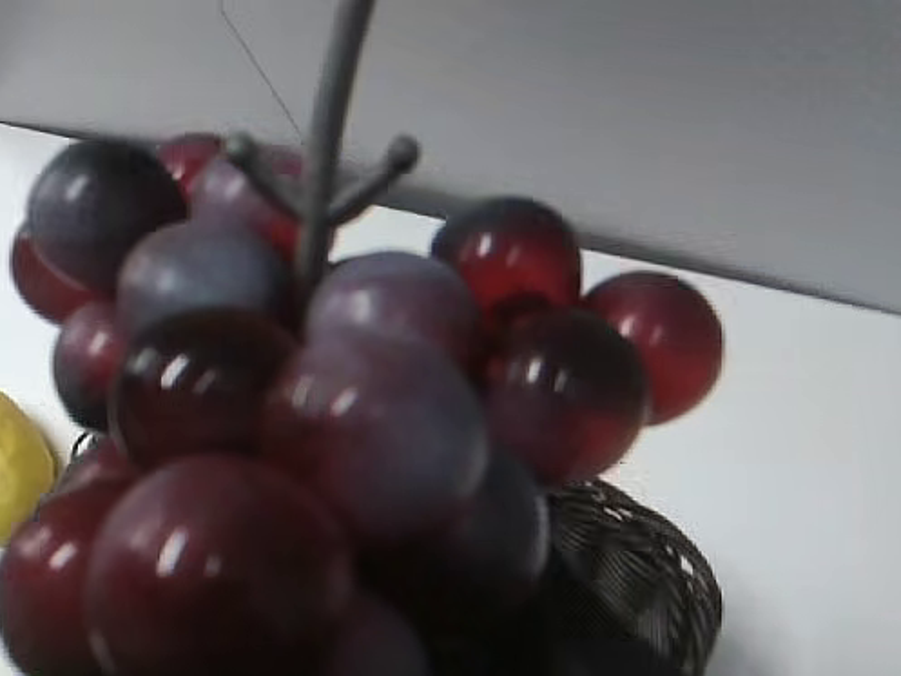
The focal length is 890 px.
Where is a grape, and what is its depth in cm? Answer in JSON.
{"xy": [655, 309], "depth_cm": 10.4}
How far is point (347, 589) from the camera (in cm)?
7.6
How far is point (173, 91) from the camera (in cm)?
55.7
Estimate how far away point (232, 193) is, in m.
0.104
